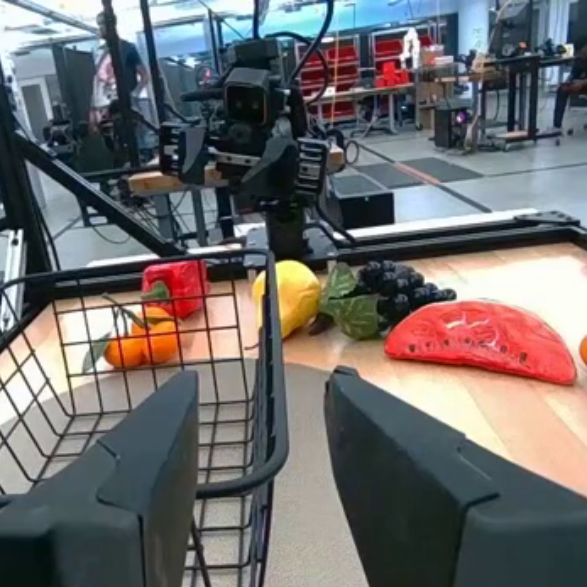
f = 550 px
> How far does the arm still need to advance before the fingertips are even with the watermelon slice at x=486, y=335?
319 millimeters.
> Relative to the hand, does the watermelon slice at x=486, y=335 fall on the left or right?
Right.
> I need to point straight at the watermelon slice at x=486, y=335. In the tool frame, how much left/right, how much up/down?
Right by 206 millimeters, down by 130 millimeters.
